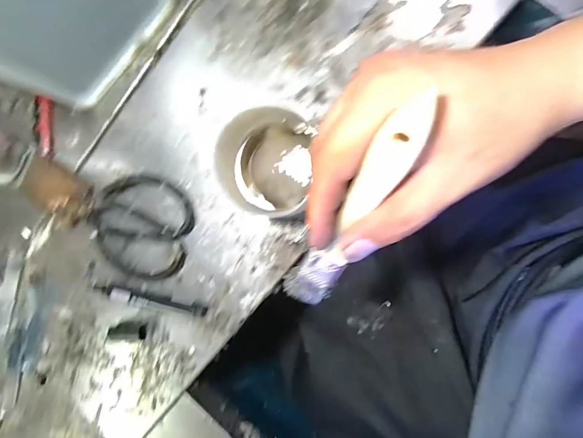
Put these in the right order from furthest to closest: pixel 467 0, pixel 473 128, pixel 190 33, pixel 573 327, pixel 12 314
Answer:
pixel 12 314
pixel 190 33
pixel 467 0
pixel 573 327
pixel 473 128

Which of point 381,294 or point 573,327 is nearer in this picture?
point 573,327

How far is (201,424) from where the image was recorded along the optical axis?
36.4cm

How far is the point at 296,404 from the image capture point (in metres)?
0.537

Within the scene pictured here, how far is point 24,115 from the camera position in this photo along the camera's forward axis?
0.378 metres

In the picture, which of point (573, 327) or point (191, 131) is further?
point (191, 131)

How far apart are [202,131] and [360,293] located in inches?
12.78

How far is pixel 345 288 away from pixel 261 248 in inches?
8.99

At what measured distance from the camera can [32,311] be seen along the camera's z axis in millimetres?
394

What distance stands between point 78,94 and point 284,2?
0.736ft

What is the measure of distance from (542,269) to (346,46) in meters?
0.298

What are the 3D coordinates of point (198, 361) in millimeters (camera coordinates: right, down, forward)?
(-96, 147, 362)

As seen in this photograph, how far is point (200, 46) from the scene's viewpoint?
34.7cm

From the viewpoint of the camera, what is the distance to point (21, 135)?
378 millimetres

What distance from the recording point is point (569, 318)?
28.2 cm

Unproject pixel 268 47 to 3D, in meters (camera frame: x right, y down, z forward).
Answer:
(-0.022, -0.164, 0.336)

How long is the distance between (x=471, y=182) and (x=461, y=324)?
326 mm

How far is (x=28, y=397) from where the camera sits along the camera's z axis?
0.406 m

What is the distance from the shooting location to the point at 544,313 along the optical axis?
1.010 ft

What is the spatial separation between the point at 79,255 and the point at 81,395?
0.153 metres

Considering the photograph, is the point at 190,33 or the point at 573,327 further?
the point at 190,33

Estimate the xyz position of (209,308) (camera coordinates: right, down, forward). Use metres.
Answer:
(-0.082, 0.090, 0.352)

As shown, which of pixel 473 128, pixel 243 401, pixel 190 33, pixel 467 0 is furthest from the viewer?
pixel 243 401
